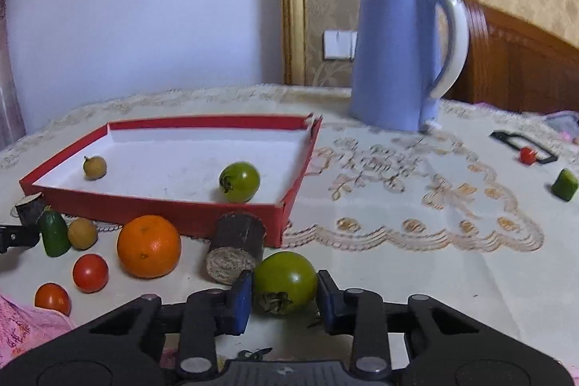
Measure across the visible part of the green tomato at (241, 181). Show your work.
Physical span ≈ 3.2 cm
Endpoints: (222, 191), (258, 173)
Span in pixels = sqrt((258 - 222)^2 + (191 - 173)^2) = 40 px
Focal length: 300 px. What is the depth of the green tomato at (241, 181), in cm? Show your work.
Depth = focal length * physical span / span in pixels = 300 * 3.2 / 40 = 24.0 cm
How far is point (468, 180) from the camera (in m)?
0.276
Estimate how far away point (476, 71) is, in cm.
77.5
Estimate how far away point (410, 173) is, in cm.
28.9
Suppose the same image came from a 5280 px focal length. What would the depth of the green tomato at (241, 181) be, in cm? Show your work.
Depth = focal length * physical span / span in pixels = 5280 * 3.2 / 40 = 422.4 cm
